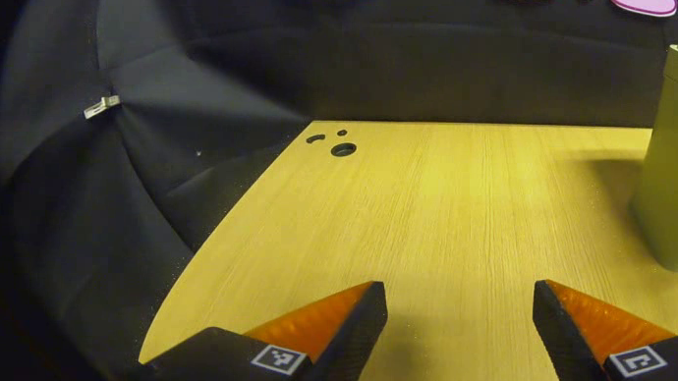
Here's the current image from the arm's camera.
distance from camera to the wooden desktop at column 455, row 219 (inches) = 17.0
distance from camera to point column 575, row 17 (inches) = 13.1
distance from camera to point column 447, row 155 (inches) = 22.3
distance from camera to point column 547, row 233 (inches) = 14.1
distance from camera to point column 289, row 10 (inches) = 19.9
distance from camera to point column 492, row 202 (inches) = 17.2
